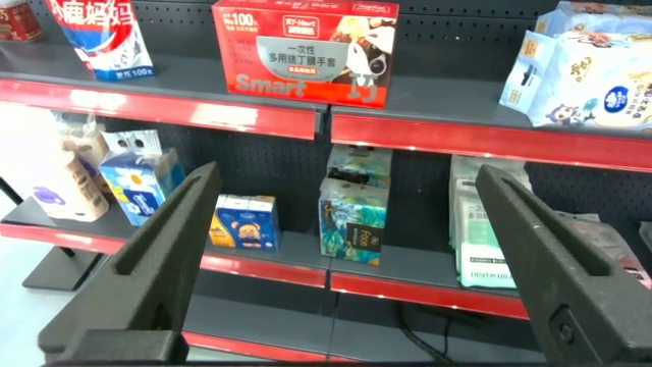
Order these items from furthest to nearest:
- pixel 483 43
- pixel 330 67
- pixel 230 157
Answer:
1. pixel 230 157
2. pixel 483 43
3. pixel 330 67

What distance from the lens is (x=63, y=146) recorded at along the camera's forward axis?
2.539 ft

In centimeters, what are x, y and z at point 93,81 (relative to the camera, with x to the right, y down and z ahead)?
(-37.1, -16.9, 52.4)

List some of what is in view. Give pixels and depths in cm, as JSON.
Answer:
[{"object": "red box", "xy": [305, 51], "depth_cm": 44.1}]

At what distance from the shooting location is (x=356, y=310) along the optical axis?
103.0 cm

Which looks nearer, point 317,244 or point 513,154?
point 513,154

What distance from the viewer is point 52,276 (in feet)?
4.017

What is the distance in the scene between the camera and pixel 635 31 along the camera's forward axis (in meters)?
0.456

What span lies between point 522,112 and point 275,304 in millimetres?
852

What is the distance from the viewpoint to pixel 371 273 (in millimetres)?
730

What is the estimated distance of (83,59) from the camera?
1.741 feet

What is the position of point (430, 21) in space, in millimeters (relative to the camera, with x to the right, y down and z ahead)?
(191, -314, 634)

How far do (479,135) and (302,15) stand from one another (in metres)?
0.276

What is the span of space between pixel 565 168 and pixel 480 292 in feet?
1.223

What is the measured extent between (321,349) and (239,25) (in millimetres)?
851

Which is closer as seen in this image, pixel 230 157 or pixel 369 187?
pixel 369 187

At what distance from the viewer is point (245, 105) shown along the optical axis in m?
0.479

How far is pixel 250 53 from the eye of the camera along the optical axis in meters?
0.457
